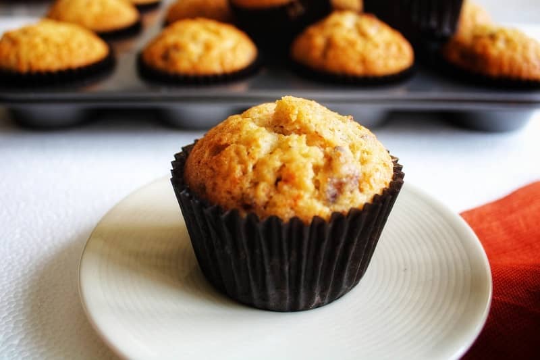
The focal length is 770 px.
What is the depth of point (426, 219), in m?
0.273
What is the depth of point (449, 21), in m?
0.417
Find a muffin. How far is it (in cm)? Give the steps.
Position in the image: (285, 204)
Edges: (190, 230), (400, 169)
Size in pixels = √((400 − 190)² + (230 − 169)²) = 219 px
True size ≈ 6.9 cm
Depth = focal length × true size ÷ size in pixels = 770 × 6.9 ÷ 219 = 24.3 cm
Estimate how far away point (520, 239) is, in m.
0.290
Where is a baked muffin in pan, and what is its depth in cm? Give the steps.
Position in the image: (353, 50)
Edges: (292, 44), (414, 54)
Size in pixels = √((414 − 292)² + (54 − 44)²) = 122 px
True size ≈ 6.2 cm
Depth = focal length × true size ÷ size in pixels = 770 × 6.2 ÷ 122 = 39.1 cm
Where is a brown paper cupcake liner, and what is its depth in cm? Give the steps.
Position in the image: (283, 248)
Edges: (192, 242), (372, 252)
Size in pixels = √((372 − 192)² + (252 − 242)²) = 180 px
True size ≈ 5.7 cm
Depth = focal length × true size ÷ size in pixels = 770 × 5.7 ÷ 180 = 24.4 cm
